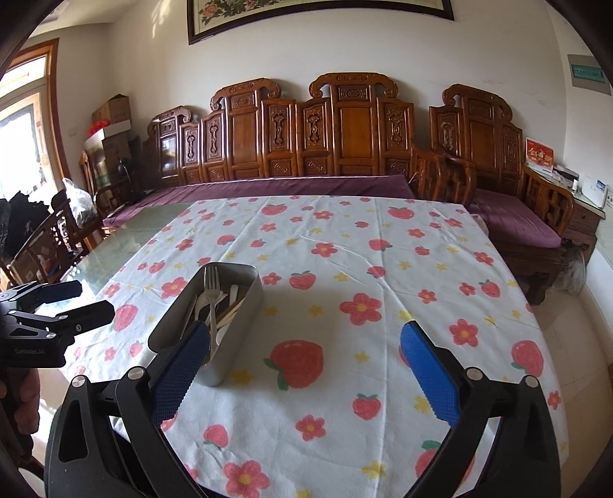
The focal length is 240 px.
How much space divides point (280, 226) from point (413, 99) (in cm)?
120.3

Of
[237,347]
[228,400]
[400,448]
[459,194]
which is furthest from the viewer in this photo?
[459,194]

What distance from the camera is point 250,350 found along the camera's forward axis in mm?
324

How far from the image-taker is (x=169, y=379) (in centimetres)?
7.1

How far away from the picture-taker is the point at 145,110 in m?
1.40

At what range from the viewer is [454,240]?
1.661 feet

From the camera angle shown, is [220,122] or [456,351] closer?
[456,351]

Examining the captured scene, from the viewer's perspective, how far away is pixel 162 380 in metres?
0.07

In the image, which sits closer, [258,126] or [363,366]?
[363,366]

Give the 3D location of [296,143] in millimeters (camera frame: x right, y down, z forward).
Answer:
(-51, -697, 1305)

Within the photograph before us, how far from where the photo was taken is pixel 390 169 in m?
1.24

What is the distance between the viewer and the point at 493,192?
1040 millimetres

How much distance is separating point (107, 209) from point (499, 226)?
239.9 centimetres

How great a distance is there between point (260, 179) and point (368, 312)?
1220 mm

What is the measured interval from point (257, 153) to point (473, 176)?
1.23m

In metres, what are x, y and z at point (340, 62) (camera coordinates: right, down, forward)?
(0.211, -1.174, 1.036)

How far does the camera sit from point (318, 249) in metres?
0.52

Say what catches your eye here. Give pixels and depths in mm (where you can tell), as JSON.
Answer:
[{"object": "side cabinet", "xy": [586, 214]}, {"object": "tray", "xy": [245, 306], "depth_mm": 340}]
